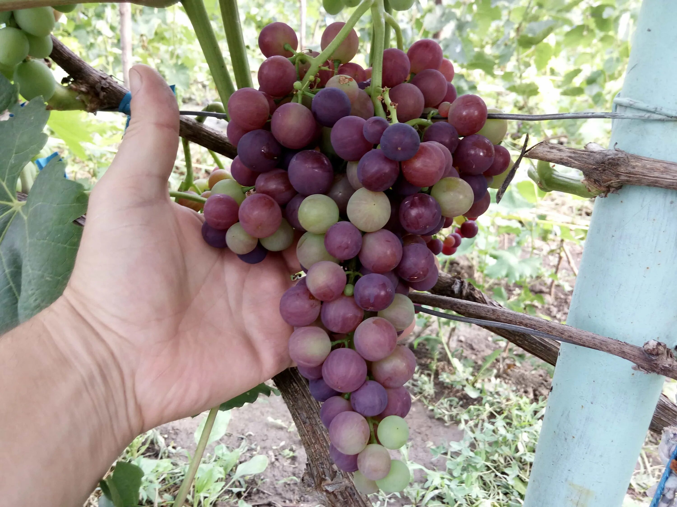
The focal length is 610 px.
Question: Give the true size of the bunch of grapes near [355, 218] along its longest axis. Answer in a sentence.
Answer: End to end, the bunch of grapes near [355, 218] spans about 8.7in.

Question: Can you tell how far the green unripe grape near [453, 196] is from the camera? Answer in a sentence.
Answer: The estimated depth of the green unripe grape near [453, 196] from the camera is 11.3in.

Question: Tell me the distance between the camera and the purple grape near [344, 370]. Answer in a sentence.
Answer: The purple grape near [344, 370] is at a depth of 11.0in.

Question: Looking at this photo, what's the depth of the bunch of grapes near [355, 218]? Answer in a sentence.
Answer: From the lens, the bunch of grapes near [355, 218] is about 11.0in away.

